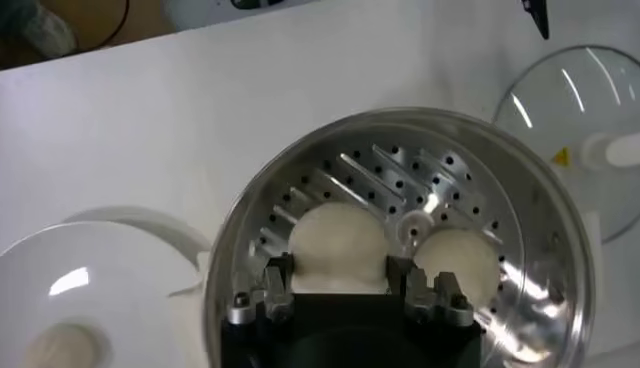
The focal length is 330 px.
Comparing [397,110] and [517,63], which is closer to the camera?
[397,110]

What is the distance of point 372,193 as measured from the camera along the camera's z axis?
11.94 inches

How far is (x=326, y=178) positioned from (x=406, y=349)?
0.620 ft

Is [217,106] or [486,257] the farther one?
[217,106]

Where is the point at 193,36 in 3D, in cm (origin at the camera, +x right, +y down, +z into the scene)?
(-16.8, -19.2, 41.9)

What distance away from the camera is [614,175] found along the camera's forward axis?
19.52 inches

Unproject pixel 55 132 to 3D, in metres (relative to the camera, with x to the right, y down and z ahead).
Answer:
(-0.340, -0.067, 0.411)

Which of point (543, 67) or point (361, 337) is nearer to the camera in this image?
point (361, 337)

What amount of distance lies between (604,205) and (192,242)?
2.014 feet

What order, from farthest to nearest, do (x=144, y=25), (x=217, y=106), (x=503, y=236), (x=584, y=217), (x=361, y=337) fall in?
(x=144, y=25), (x=217, y=106), (x=503, y=236), (x=584, y=217), (x=361, y=337)

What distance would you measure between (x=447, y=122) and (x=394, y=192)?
8.7 cm

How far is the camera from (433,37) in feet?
1.477

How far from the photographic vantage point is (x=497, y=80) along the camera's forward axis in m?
0.464

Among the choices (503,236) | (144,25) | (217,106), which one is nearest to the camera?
(503,236)

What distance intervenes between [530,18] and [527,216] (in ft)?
1.093

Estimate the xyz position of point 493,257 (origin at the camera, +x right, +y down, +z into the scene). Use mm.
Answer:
(148, 63, 284)

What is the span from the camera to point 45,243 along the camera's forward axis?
1.329 feet

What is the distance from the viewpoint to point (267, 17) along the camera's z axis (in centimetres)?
42.7

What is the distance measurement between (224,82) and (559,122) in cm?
48.2

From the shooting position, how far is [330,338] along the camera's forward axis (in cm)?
12.9

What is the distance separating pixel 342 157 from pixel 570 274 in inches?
8.29

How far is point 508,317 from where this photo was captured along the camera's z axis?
0.319 metres

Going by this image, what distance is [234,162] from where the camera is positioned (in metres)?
0.438
